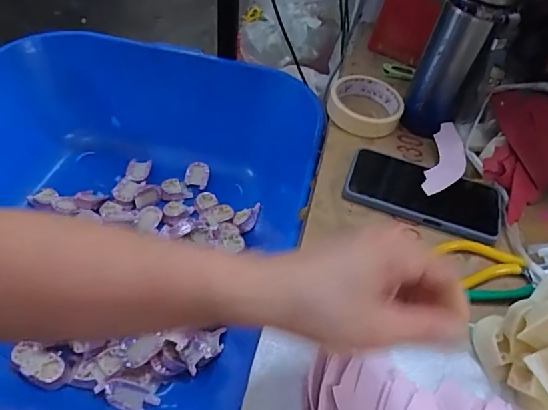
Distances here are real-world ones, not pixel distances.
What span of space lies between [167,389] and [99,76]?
515mm

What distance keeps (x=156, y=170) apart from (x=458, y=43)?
54.9cm

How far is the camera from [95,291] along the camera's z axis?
264 mm

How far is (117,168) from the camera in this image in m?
0.832

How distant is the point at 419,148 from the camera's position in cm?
56.4

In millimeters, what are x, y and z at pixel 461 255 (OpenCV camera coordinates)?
(187, 50, 462)

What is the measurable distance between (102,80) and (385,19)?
0.464 m

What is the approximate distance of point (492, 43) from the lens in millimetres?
469

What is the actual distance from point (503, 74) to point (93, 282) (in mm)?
581

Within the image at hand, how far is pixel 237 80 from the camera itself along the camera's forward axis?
75.8cm

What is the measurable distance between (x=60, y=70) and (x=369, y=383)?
0.692 metres

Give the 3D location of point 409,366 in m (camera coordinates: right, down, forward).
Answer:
(0.111, 0.133, 0.382)

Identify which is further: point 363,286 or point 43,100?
point 43,100

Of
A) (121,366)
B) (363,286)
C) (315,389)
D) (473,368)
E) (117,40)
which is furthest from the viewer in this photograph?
(117,40)

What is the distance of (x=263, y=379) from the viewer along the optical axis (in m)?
0.360

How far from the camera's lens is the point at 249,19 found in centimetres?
129.1

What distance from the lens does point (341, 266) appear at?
0.248 m

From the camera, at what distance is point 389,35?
2.185 ft

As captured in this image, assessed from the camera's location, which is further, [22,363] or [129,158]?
[129,158]

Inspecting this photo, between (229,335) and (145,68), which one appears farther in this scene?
(145,68)

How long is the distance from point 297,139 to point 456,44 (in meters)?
0.311

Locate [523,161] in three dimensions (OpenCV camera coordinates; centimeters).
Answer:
(27.7, -4.8, 51.5)

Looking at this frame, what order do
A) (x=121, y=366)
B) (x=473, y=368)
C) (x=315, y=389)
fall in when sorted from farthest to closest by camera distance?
(x=121, y=366), (x=473, y=368), (x=315, y=389)
